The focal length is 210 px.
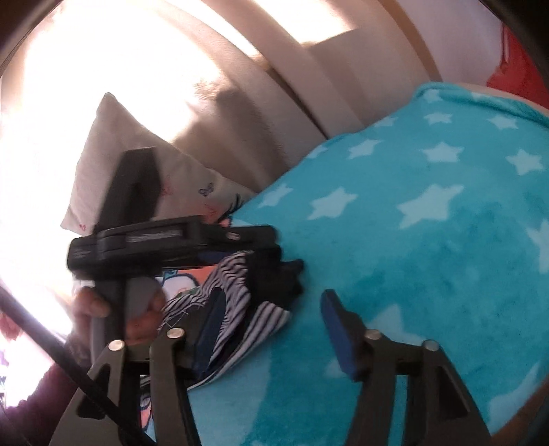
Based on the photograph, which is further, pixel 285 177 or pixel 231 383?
pixel 285 177

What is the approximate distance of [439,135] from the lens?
18.2 centimetres

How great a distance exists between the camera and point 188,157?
0.312 meters

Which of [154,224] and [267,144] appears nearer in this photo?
[154,224]

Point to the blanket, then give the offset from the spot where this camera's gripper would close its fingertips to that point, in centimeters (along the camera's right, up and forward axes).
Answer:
(429, 257), offset (10.0, 2.3, -2.3)

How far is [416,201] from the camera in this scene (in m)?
0.144

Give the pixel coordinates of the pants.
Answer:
(254, 302)

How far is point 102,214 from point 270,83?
0.311 metres

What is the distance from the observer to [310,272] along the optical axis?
0.582 ft

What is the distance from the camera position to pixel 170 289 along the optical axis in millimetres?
346

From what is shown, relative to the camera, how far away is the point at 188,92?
28.2cm

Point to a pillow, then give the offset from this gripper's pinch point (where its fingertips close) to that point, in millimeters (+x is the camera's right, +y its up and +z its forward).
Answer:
(103,165), offset (-269, 149, 113)

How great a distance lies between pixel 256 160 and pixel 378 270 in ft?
1.029

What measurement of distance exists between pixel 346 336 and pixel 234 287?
0.337 feet

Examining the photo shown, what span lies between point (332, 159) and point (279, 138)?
0.118m

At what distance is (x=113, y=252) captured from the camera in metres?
0.101

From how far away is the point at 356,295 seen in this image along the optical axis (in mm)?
130

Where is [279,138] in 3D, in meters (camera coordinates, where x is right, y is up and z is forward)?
(0.015, 0.177, 0.354)

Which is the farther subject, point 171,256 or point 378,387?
point 171,256

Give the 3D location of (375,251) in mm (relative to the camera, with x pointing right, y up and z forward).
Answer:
(77, -12, 143)
